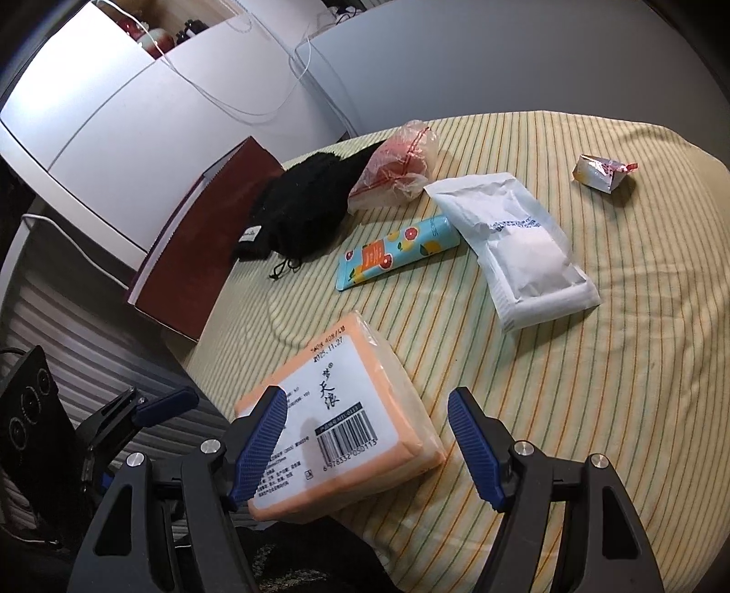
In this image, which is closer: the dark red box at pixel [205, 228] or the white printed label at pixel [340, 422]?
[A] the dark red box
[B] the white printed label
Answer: [B]
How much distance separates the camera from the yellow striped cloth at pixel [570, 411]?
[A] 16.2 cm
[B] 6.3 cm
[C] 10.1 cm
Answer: [C]
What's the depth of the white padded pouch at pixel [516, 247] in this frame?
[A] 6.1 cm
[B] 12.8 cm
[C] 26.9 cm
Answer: [B]
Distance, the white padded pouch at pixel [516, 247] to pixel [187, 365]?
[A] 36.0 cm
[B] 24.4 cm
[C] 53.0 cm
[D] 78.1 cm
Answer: [A]
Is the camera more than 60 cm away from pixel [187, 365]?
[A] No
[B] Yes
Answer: [A]
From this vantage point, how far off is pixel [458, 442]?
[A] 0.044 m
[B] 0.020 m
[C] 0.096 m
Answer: [C]
